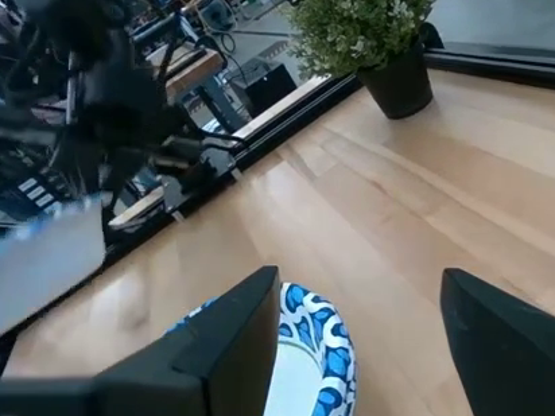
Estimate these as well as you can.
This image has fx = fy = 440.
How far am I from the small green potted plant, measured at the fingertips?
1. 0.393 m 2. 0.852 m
1
